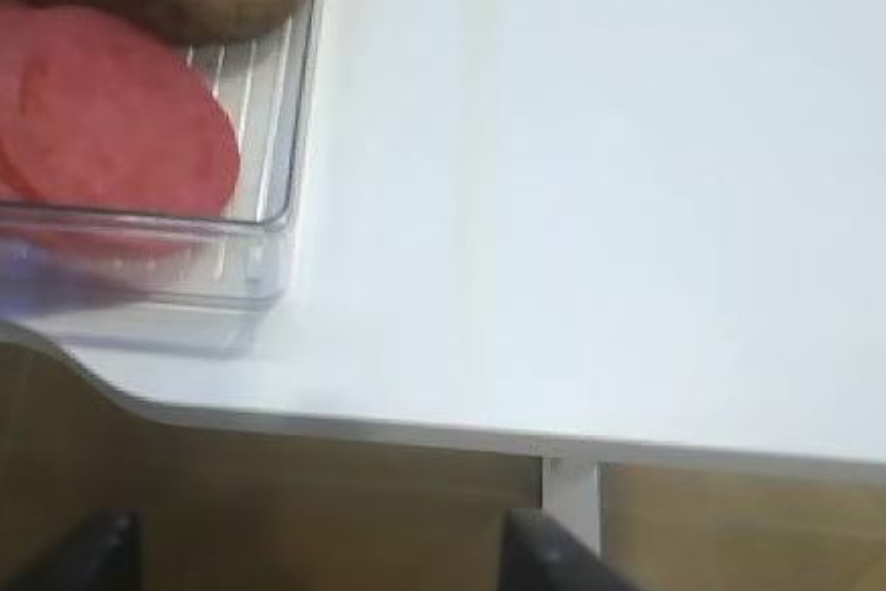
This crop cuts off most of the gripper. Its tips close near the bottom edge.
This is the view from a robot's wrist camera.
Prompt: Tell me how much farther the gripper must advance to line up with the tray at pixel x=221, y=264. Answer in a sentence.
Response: Looking down the gripper's axis, the fingertips are behind the tray at pixel x=221, y=264 by 20.7 cm.

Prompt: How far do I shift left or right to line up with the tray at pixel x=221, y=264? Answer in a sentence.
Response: The left/right displacement of the tray at pixel x=221, y=264 relative to the tool tip is 3.1 cm left.

